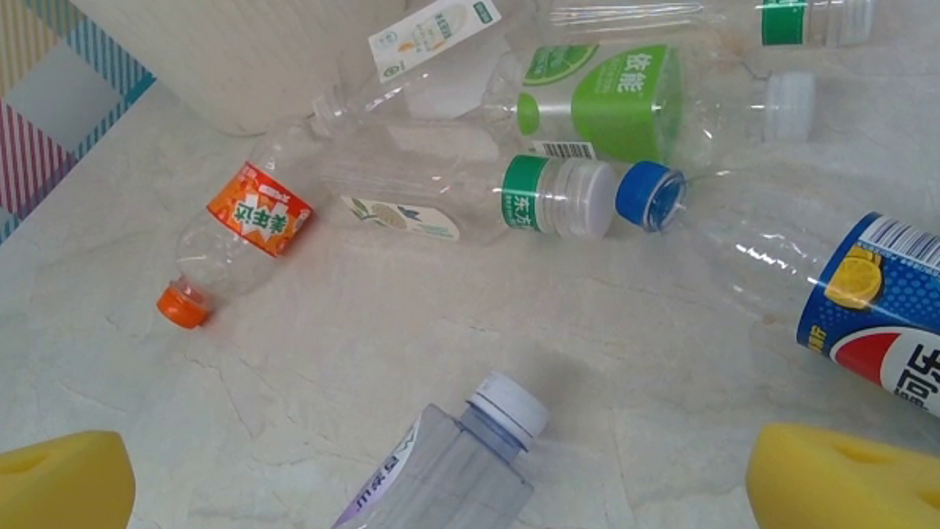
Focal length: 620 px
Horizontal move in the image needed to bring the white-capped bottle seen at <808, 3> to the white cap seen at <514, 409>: left.
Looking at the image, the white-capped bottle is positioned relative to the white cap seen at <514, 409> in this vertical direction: up.
